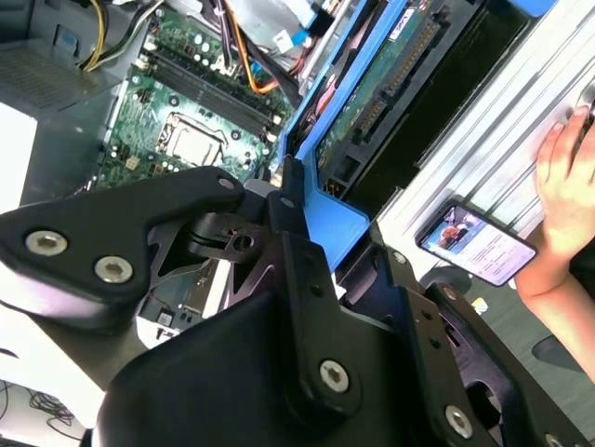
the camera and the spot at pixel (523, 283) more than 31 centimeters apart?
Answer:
yes
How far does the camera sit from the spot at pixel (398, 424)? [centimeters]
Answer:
approx. 7 centimeters
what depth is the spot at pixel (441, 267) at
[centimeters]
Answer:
approx. 53 centimeters
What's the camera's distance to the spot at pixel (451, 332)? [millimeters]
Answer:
approx. 109 millimeters
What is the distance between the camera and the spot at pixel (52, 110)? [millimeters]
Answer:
approx. 291 millimeters
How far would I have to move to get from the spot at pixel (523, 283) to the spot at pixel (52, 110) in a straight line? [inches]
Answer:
approx. 25 inches
